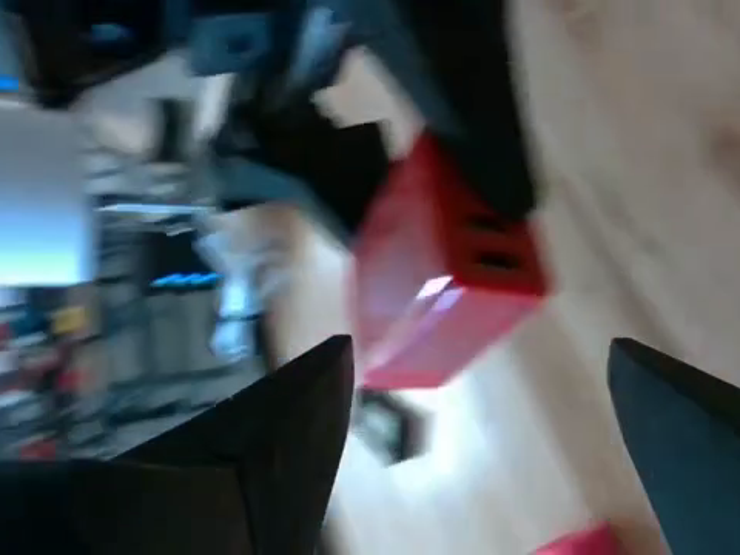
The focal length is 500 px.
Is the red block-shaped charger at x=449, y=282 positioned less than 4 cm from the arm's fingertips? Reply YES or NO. YES.
